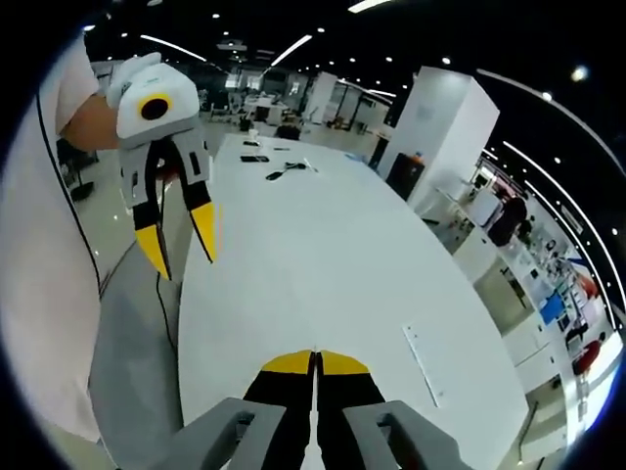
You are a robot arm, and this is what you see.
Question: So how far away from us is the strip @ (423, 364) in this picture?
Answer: 45 centimeters.

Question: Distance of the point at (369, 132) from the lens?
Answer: 558 centimeters.

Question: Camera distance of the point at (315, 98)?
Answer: 507 centimeters.

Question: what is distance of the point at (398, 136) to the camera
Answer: 278 centimeters.

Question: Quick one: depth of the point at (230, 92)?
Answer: 436 centimeters.

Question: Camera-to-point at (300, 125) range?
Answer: 516 centimeters.

